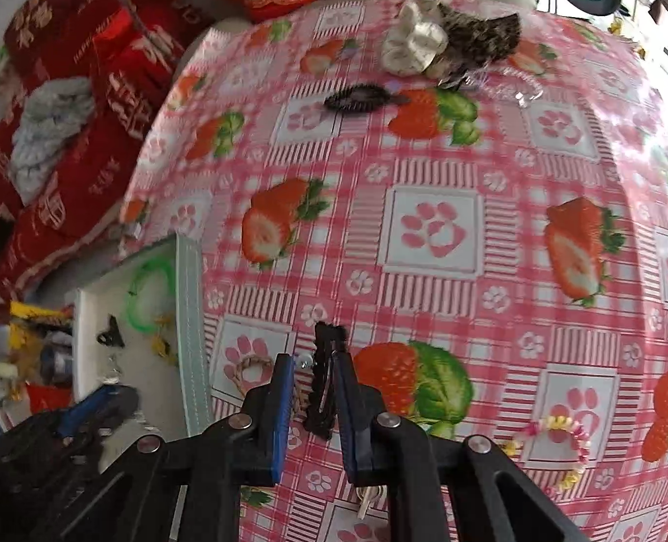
the surface at x=195, y=287 range from camera:
24.8 cm
the surface at x=297, y=91 z distance from camera:
30.4 cm
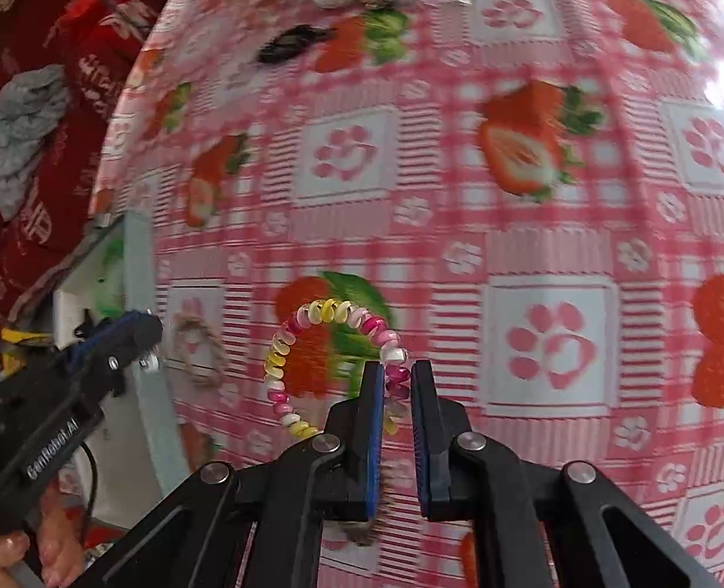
the surface at x=291, y=143 range from camera:
25.2 cm
the surface at x=132, y=57 z distance from camera:
65.6 cm
